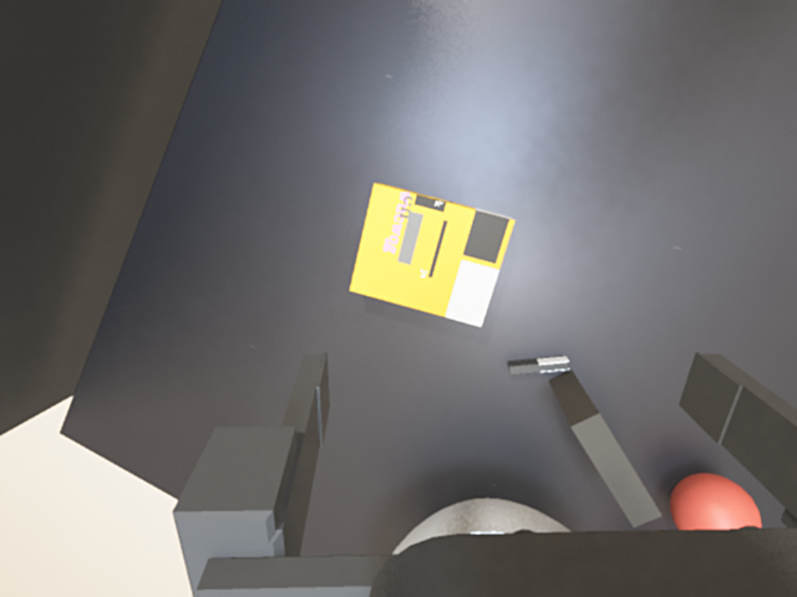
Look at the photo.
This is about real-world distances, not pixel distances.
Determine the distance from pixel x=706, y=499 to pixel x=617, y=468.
approximately 11.0 cm
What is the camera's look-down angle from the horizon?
approximately 74 degrees
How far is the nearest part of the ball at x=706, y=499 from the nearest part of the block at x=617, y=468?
approximately 4.4 cm
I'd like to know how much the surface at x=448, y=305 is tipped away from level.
approximately 0 degrees
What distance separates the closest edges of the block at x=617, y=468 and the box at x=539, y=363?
approximately 0.7 cm
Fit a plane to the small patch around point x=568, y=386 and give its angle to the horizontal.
approximately 90 degrees
